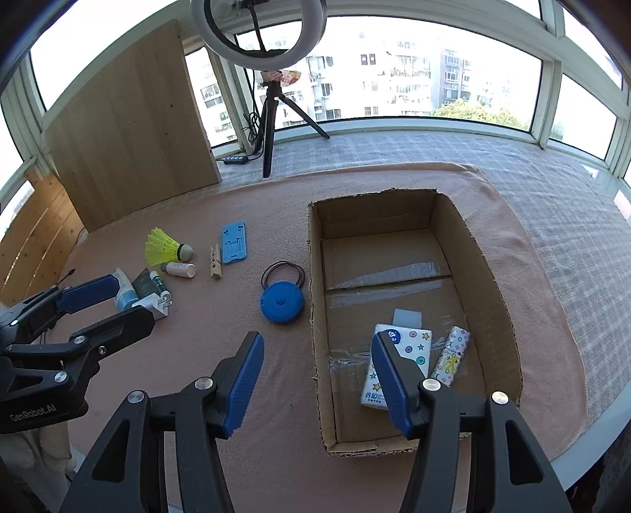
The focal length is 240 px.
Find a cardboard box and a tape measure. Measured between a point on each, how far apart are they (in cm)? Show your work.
Cardboard box: at (384, 251), depth ≈ 29.5 cm
Tape measure: at (281, 298), depth ≈ 27.1 cm
Difference in the image plane ≈ 13.6 cm
Depth difference = 29.5 - 27.1 = 2.4 cm
Total distance = √(difference in the image plane² + depth difference²) = √(13.6² + 2.4²) = 13.8 cm
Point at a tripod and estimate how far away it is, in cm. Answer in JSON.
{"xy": [275, 93], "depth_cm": 37.2}
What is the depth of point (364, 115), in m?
0.52
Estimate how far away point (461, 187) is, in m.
0.35
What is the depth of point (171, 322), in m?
0.29
